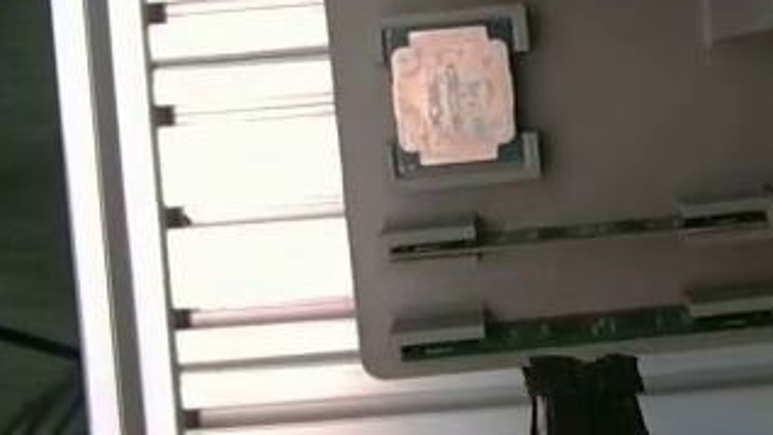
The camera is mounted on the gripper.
- Wider than 70 mm? I mean the silver processor chip @ (455,120).
- No
